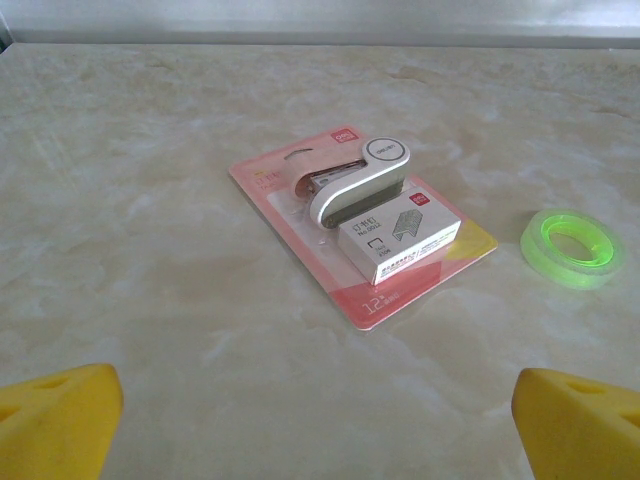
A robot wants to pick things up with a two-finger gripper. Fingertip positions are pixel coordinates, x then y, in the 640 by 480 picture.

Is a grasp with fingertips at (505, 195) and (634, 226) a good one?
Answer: No

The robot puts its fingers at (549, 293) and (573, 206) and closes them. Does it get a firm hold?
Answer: Yes

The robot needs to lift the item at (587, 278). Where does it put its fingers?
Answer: [[509, 215], [637, 287]]

